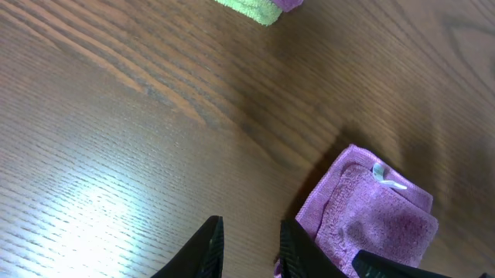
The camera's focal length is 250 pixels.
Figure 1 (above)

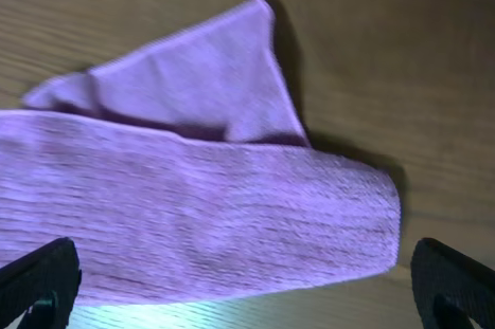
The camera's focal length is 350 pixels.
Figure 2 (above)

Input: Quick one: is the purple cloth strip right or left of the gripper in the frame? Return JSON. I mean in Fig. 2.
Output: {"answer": "left"}
